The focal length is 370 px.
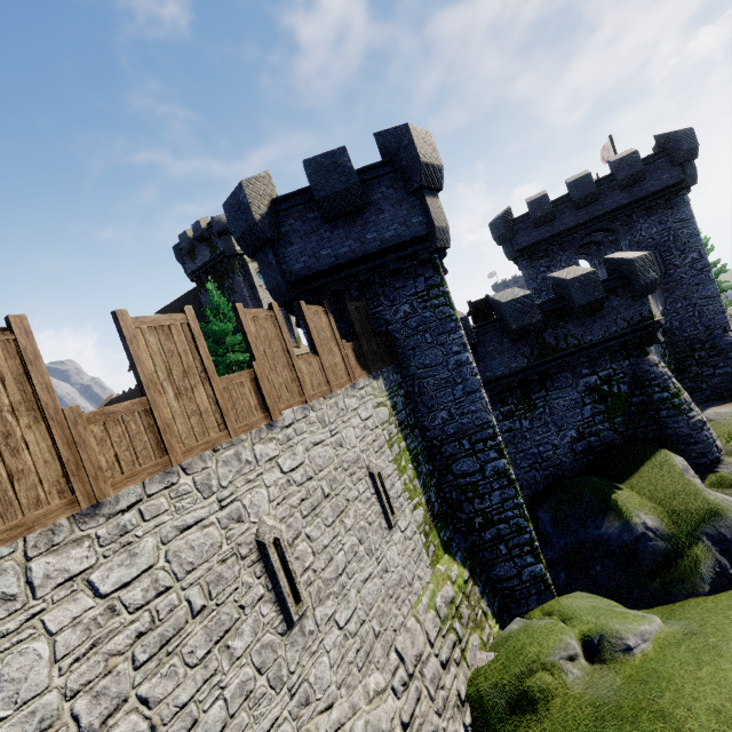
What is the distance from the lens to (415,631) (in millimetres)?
8195

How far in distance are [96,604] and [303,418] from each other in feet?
13.5

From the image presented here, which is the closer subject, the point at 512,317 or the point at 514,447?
the point at 512,317

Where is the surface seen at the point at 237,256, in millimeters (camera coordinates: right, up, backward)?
(-12448, 10567, -35406)

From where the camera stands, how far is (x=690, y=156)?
69.8 feet

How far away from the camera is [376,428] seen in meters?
9.62

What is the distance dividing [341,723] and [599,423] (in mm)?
16499

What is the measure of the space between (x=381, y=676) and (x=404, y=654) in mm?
783

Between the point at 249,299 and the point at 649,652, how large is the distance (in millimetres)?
34595

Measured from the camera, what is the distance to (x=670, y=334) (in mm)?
23562

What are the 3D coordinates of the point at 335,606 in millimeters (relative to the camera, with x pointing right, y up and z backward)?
(-550, -4368, -6641)

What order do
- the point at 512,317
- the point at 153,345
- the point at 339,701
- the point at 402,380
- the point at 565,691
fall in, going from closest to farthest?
the point at 153,345 < the point at 339,701 < the point at 565,691 < the point at 402,380 < the point at 512,317

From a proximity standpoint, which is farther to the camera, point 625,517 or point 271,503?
point 625,517

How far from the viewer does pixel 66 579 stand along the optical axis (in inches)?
146

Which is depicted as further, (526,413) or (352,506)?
(526,413)

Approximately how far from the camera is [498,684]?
848 cm

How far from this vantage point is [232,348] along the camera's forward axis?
29656 mm

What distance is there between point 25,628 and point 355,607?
17.1 feet

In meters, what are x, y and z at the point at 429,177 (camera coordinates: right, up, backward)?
(1.94, 5.75, -11.19)

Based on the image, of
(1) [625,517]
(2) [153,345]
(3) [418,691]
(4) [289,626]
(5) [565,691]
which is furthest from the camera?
(1) [625,517]

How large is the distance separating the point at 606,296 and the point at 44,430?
19680 mm

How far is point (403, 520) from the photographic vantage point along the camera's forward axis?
370 inches

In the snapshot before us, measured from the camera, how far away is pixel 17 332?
391cm
